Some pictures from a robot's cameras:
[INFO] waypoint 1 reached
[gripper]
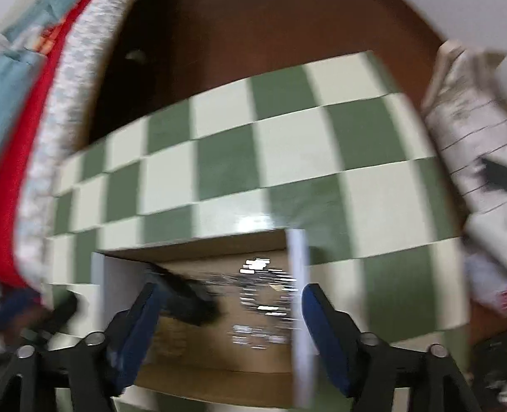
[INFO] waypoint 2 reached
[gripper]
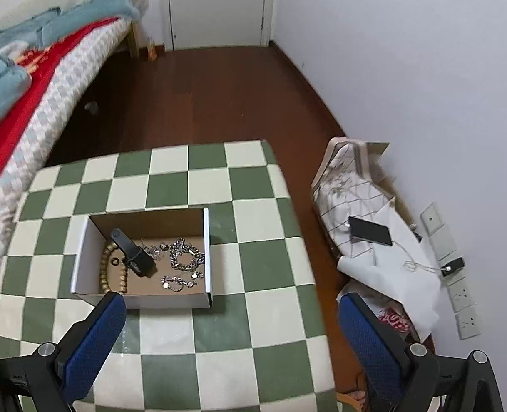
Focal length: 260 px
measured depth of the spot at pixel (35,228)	35.7 cm
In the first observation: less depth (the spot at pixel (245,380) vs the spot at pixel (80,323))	the spot at pixel (245,380)
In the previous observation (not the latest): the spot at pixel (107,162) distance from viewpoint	33.1 cm
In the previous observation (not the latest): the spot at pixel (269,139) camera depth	26.2 cm
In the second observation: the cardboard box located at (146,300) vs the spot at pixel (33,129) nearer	the cardboard box located at (146,300)
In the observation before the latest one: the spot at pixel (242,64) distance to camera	89.6 cm
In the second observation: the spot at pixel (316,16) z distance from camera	116.3 cm
